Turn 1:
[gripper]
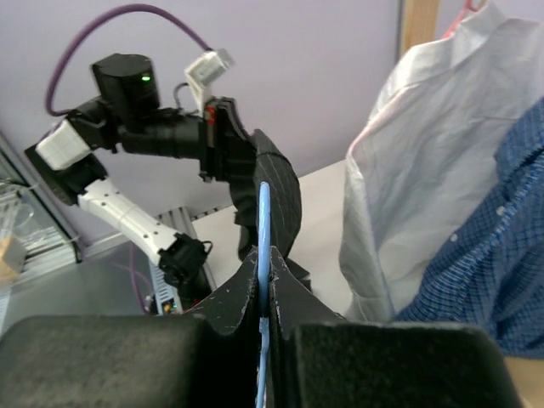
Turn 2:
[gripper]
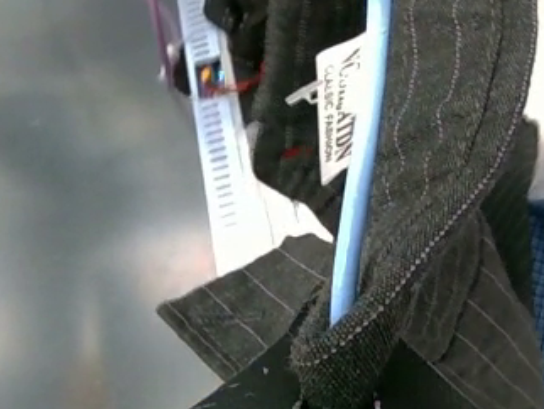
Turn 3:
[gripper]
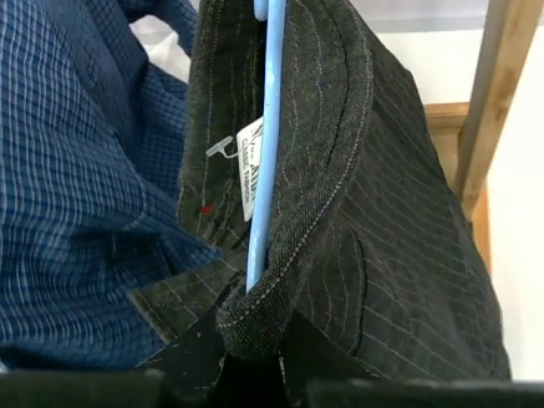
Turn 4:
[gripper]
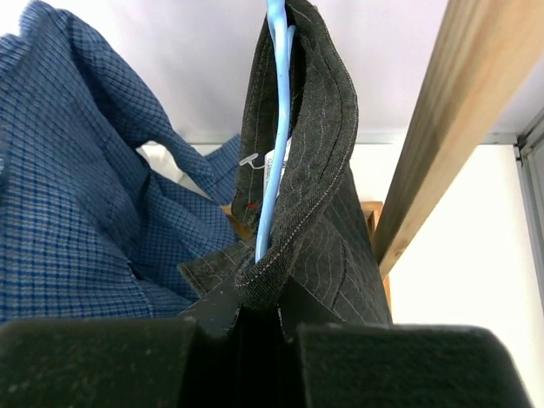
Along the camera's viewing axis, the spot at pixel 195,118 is 27 inches out.
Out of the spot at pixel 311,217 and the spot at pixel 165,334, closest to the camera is the spot at pixel 165,334.
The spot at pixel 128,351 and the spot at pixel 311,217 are 3 inches apart.
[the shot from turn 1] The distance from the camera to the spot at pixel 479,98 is 18 inches.
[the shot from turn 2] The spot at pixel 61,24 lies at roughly 32 inches from the camera.
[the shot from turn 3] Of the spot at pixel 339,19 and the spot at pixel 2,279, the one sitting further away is the spot at pixel 2,279.
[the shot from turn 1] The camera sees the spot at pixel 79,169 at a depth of 23 inches.
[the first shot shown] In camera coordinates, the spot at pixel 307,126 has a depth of 38 inches.
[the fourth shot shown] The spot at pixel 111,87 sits 16 inches from the camera.
